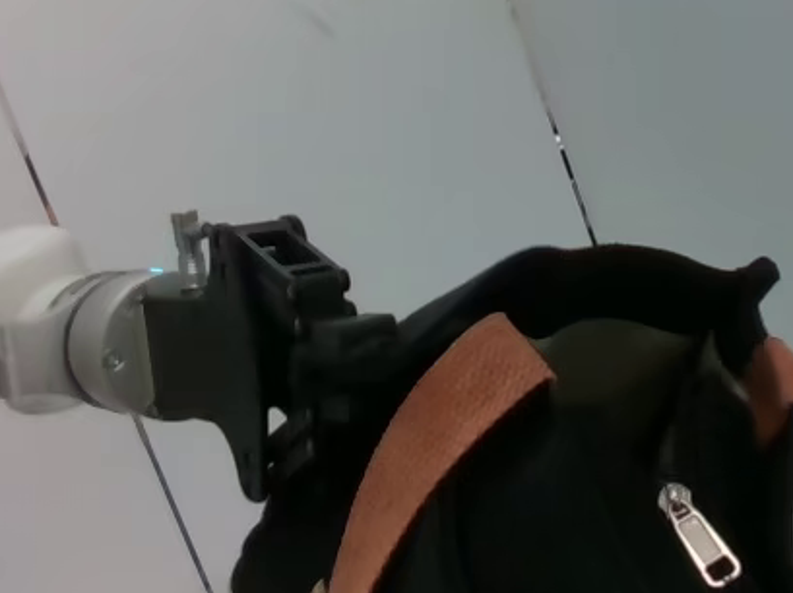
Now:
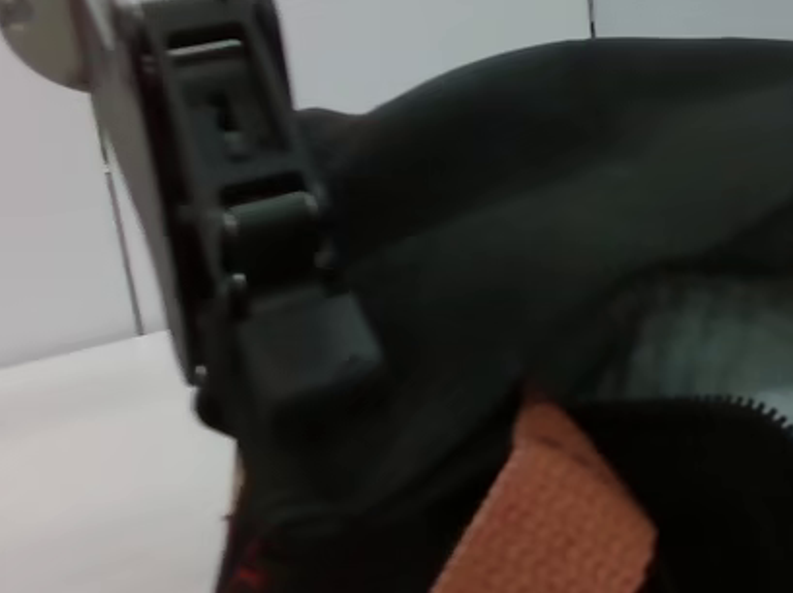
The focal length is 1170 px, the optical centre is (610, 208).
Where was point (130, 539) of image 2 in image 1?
out of view
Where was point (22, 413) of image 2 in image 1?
out of view
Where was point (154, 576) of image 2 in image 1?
out of view
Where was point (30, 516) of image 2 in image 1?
out of view
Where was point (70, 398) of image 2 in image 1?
out of view
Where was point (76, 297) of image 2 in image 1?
out of view
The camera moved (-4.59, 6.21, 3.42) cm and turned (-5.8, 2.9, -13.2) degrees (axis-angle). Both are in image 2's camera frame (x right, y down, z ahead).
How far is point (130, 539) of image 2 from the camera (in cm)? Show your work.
Same point in image 1: out of view, so can't triangulate
Depth by eye: about 58.1 cm
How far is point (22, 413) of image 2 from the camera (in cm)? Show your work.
Same point in image 1: out of view, so can't triangulate
Depth by eye: about 73.6 cm
